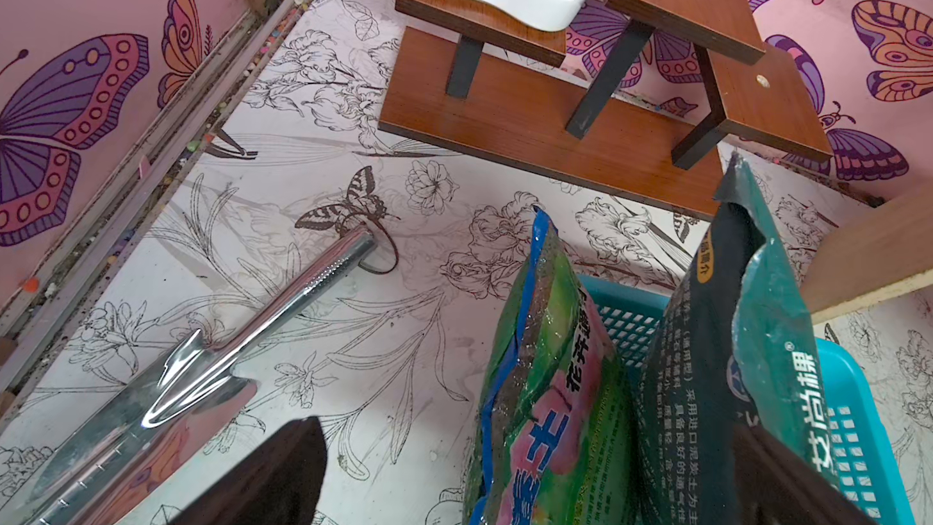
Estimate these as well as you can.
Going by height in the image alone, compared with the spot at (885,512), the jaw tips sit higher.
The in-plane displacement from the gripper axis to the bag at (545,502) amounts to 0.3 inches right and 5.4 inches down.
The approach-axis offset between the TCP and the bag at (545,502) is 2.7 inches.
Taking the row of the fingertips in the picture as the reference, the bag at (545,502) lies below it.
